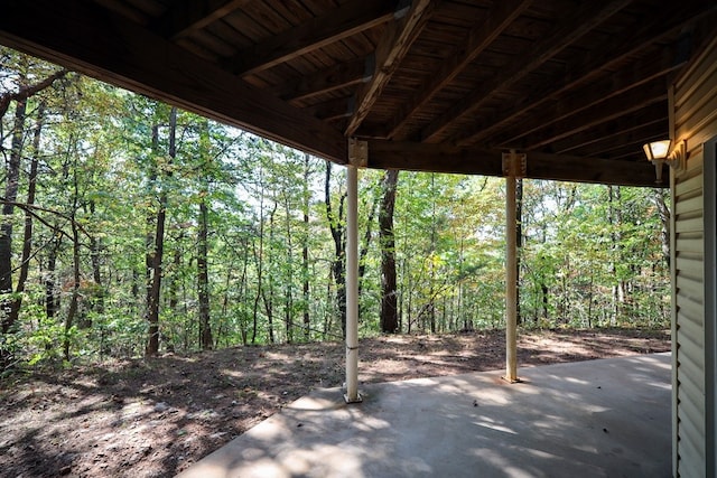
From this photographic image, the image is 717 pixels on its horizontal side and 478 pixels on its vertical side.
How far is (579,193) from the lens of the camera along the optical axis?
401 inches

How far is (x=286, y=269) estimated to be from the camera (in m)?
7.89

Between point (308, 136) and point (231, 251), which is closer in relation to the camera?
point (308, 136)

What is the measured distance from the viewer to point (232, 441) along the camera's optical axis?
2.37 meters

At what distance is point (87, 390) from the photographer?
340 cm

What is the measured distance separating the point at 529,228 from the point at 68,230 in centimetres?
1150

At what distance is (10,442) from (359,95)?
12.3 feet

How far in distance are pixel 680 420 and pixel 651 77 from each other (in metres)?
2.07

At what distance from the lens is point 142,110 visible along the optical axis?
5.90 m

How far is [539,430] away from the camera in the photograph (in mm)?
2533

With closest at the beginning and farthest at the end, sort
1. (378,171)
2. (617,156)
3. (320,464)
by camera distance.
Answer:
(320,464) → (617,156) → (378,171)

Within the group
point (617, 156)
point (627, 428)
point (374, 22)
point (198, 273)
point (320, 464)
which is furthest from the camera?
point (198, 273)

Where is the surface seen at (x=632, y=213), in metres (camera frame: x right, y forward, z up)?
(7.51, 8.60, 0.71)

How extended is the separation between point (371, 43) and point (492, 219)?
7.01 metres

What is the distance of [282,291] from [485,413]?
6.21m

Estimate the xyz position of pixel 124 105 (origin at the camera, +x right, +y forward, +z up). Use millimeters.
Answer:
(-3794, 5094, 2165)

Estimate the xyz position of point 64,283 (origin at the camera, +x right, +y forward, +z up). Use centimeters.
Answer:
(-494, 527, -75)

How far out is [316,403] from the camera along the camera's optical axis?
3000 millimetres

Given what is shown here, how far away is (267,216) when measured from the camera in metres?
8.22

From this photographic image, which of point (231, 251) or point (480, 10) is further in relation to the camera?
point (231, 251)

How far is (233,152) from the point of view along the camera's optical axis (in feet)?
22.6

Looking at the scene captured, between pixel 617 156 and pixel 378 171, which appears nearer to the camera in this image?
pixel 617 156

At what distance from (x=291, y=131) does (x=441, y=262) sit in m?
5.08
